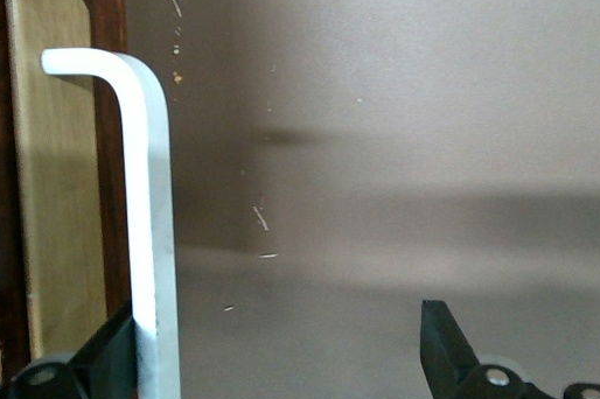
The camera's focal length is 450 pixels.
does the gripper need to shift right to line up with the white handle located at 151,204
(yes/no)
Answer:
no
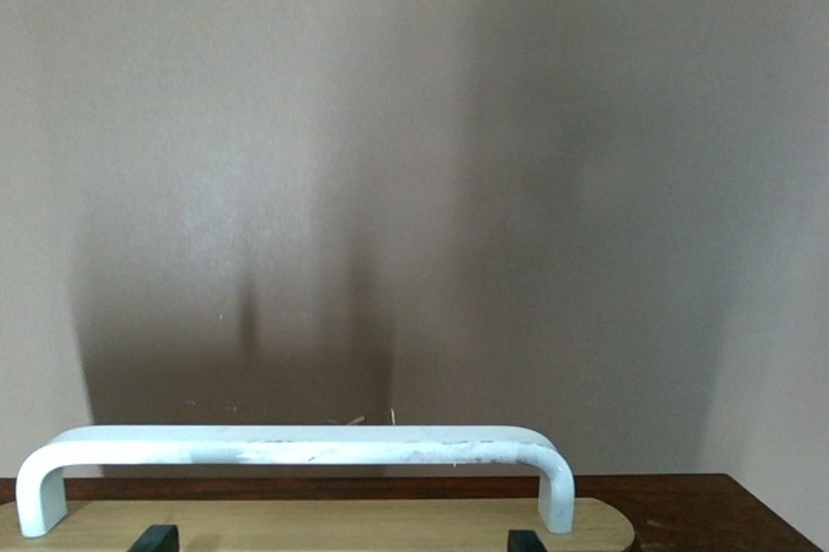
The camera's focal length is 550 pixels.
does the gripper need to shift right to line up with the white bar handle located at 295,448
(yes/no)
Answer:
no
